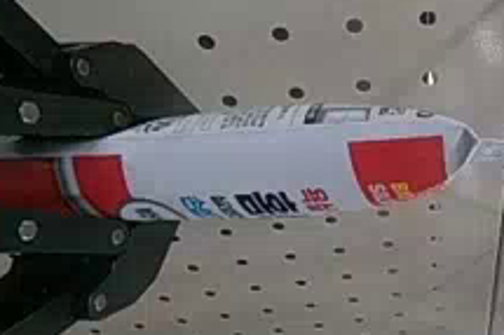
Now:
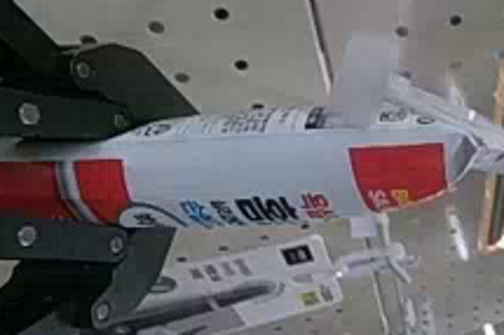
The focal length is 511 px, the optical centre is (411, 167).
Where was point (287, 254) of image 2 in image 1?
out of view
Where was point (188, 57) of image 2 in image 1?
hidden
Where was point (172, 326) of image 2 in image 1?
out of view
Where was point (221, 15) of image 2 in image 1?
hidden
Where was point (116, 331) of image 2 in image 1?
out of view
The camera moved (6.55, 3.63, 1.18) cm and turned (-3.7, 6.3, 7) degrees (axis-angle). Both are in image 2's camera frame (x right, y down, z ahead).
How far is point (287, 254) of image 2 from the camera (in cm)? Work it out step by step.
Same point in image 1: out of view, so can't triangulate
Depth ≈ 22.5 cm
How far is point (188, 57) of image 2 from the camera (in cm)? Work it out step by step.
Same point in image 1: hidden, so can't triangulate
Depth ≈ 24.0 cm
